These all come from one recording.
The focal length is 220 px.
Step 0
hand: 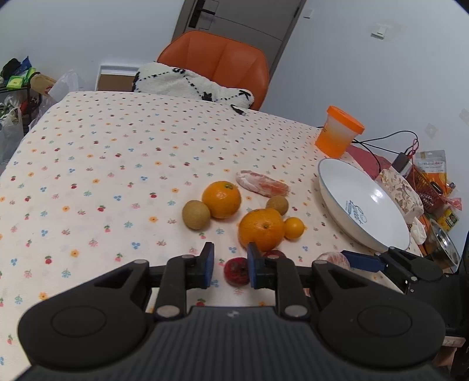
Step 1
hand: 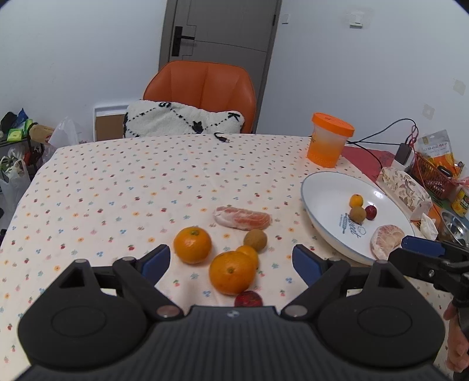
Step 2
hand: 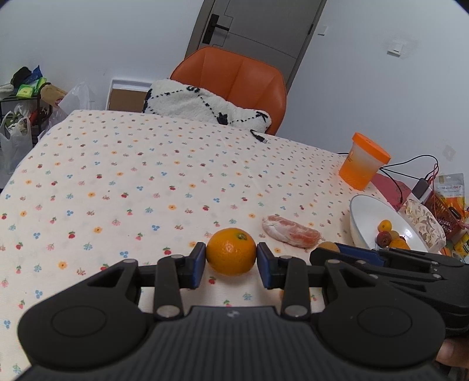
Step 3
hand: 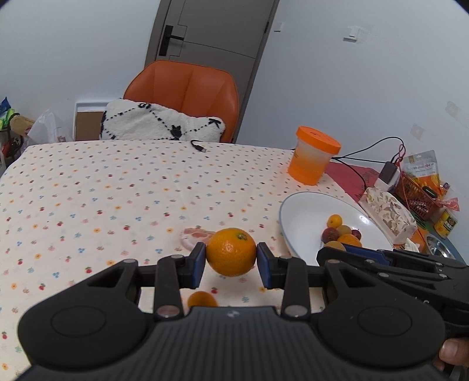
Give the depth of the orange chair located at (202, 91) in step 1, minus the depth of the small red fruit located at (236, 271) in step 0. 0.708 m
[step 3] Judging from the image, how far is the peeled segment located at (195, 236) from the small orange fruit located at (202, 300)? 0.076 m
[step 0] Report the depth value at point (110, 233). 0.166 m
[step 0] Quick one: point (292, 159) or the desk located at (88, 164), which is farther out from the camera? Point (292, 159)
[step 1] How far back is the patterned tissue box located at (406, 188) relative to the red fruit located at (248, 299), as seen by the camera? 0.185 m
